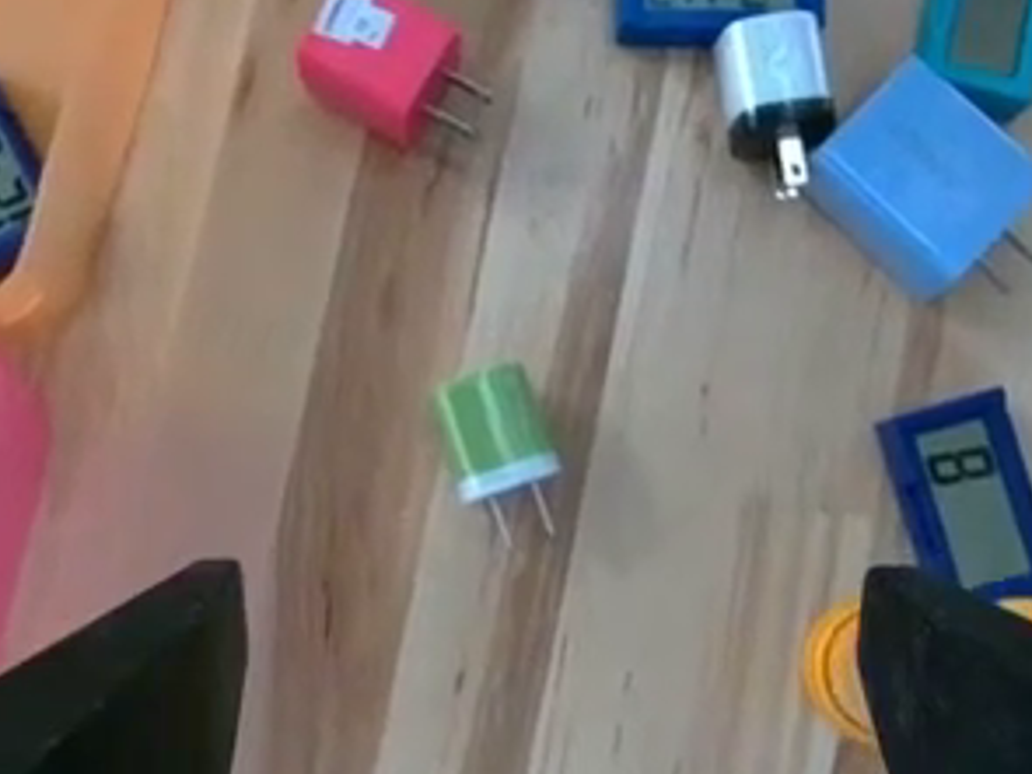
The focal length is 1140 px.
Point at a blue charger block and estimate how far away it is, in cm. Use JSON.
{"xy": [925, 180], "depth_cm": 32.6}
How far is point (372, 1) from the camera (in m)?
0.325
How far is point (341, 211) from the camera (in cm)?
35.3
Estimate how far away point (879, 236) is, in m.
0.335
